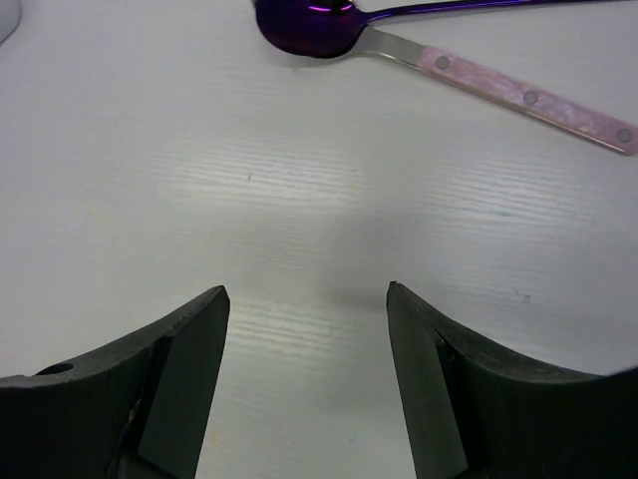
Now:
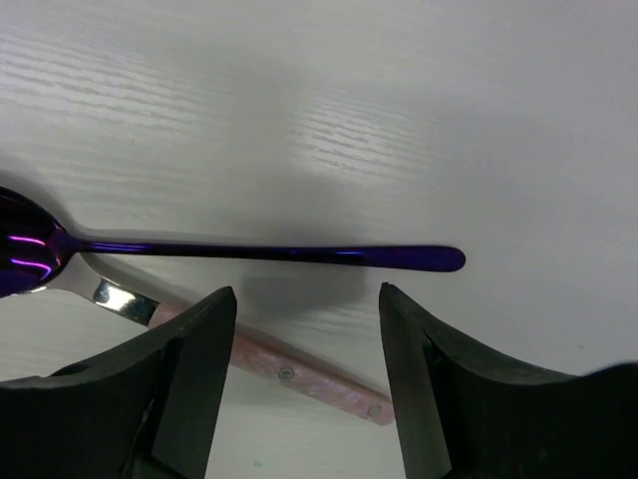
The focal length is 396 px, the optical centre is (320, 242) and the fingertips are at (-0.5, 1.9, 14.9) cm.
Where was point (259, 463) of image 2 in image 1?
[507, 213]
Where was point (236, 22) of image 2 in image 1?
out of view
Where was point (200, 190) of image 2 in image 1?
out of view
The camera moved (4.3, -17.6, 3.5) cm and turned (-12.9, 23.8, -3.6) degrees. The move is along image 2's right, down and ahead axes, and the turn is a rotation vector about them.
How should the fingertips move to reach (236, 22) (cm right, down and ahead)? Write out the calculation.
Same point in image 1: out of view, so can't triangulate
Depth by eye ≈ 13.7 cm
Right of the camera = (x − centre x) × depth ÷ focal length = (236 − 320) × 13.7 ÷ 396 = -2.9 cm
Down from the camera = (y − centre y) × depth ÷ focal length = (22 − 242) × 13.7 ÷ 396 = -7.6 cm
From the fingertips = (right, down, depth) − fingertips = (-2.9, -7.6, 13.7) − (-0.5, 1.9, 14.9) = (-2.4, -9.5, -1.2) cm
Between the fingers? no
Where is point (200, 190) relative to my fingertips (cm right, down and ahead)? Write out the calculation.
Same point in image 1: out of view, so can't triangulate
Depth by eye ≈ 15.1 cm
Right of the camera = (x − centre x) × depth ÷ focal length = (200 − 320) × 15.1 ÷ 396 = -4.6 cm
Down from the camera = (y − centre y) × depth ÷ focal length = (190 − 242) × 15.1 ÷ 396 = -2.0 cm
From the fingertips = (right, down, depth) − fingertips = (-4.6, -2.0, 15.1) − (-0.5, 1.9, 14.9) = (-4.1, -3.9, 0.2) cm
Between the fingers? no
